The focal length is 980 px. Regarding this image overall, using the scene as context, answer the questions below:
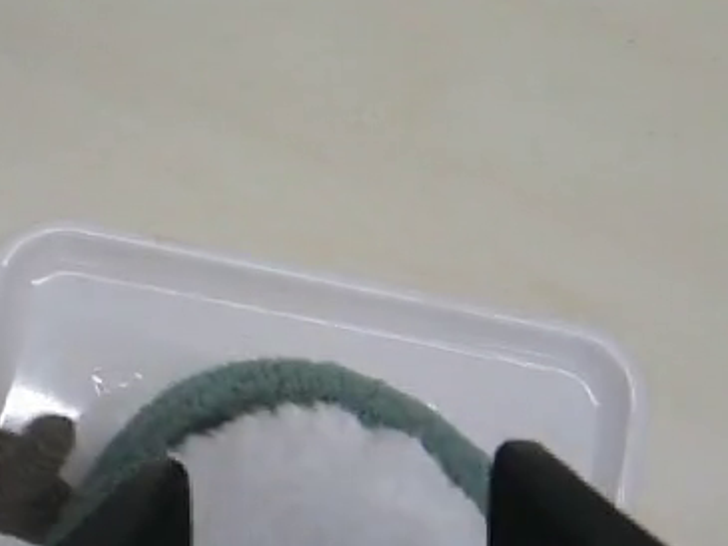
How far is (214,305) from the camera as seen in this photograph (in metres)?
0.388

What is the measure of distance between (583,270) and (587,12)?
11.4cm

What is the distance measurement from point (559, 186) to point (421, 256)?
0.066 metres

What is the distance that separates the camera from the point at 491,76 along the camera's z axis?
1.394 ft

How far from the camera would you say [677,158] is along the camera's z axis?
427 mm

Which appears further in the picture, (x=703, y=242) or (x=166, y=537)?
(x=703, y=242)

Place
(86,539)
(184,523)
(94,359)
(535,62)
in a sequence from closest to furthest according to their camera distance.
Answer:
(86,539)
(184,523)
(94,359)
(535,62)

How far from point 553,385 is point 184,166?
17.3 cm

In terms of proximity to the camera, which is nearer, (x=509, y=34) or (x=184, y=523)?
(x=184, y=523)

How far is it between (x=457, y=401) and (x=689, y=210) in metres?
0.128

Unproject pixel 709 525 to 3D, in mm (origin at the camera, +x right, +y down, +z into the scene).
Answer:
(134, 99, 394)

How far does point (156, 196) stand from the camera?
0.395m

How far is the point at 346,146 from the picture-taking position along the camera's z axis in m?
0.410

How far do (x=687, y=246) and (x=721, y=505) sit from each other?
10.5 cm

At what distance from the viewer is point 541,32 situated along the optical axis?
432 mm

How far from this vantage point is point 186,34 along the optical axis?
0.412m

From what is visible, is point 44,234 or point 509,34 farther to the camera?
point 509,34

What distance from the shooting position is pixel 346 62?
418 millimetres

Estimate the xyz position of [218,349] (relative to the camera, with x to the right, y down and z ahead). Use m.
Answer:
(-0.058, 0.030, 0.384)

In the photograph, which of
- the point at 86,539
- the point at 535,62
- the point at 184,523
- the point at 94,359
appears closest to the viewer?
the point at 86,539

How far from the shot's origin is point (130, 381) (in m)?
0.377

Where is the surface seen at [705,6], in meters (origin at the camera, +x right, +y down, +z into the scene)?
(0.147, -0.115, 0.443)

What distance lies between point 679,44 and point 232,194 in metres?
0.204
